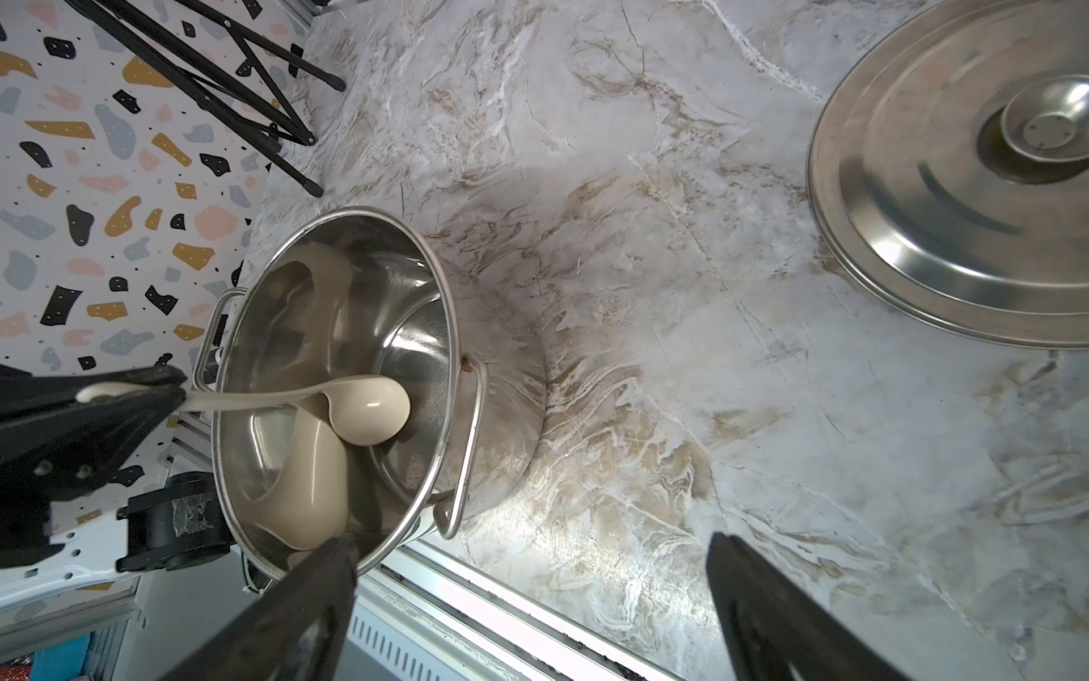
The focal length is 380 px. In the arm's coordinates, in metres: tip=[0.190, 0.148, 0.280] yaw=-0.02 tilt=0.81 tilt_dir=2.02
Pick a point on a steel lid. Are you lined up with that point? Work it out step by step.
Steel lid: at (950, 178)
Spot straight below the gripper: (671, 472)
Error right in the picture ≈ 0.208 m
Error up in the picture ≈ 0.196 m
Picture right, in the arm's axes = (cos(yaw), sin(yaw)) = (cos(-0.02), sin(-0.02)) = (1.000, -0.020)
Picture up, in the arm's axes = (-sin(yaw), cos(yaw)) = (0.020, 1.000)
Move = error right * picture right + error up * picture up = 0.208 * (1.000, -0.020) + 0.196 * (0.020, 1.000) = (0.212, 0.192) m
Target = tip + move = (0.190, 0.148) + (0.212, 0.192) = (0.402, 0.340) m
Length of the move = sqrt(0.212^2 + 0.192^2) = 0.286 m
Lined up (within 0.02 m)? 0.286 >= 0.02, so no
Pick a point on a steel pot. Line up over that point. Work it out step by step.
Steel pot: at (417, 324)
Spot straight below the gripper: (671, 472)
Error right in the picture ≈ -0.275 m
Error up in the picture ≈ 0.148 m
Picture right, in the arm's axes = (cos(yaw), sin(yaw)) = (cos(-0.02), sin(-0.02)) = (1.000, -0.020)
Picture up, in the arm's axes = (-sin(yaw), cos(yaw)) = (0.020, 1.000)
Move = error right * picture right + error up * picture up = -0.275 * (1.000, -0.020) + 0.148 * (0.020, 1.000) = (-0.272, 0.153) m
Target = tip + move = (0.190, 0.148) + (-0.272, 0.153) = (-0.082, 0.301) m
Length of the move = sqrt((-0.272)^2 + 0.153^2) = 0.312 m
Already lined up (within 0.02 m)? 0.312 >= 0.02, so no
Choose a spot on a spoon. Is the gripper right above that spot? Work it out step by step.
Spoon: at (368, 400)
Spot straight below the gripper: (671, 472)
Error right in the picture ≈ -0.280 m
Error up in the picture ≈ 0.059 m
Picture right, in the arm's axes = (cos(yaw), sin(yaw)) = (cos(-0.02), sin(-0.02)) = (1.000, -0.020)
Picture up, in the arm's axes = (-sin(yaw), cos(yaw)) = (0.020, 1.000)
Move = error right * picture right + error up * picture up = -0.280 * (1.000, -0.020) + 0.059 * (0.020, 1.000) = (-0.279, 0.065) m
Target = tip + move = (0.190, 0.148) + (-0.279, 0.065) = (-0.089, 0.213) m
Length of the move = sqrt((-0.279)^2 + 0.065^2) = 0.286 m
Lined up (within 0.02 m)? 0.286 >= 0.02, so no
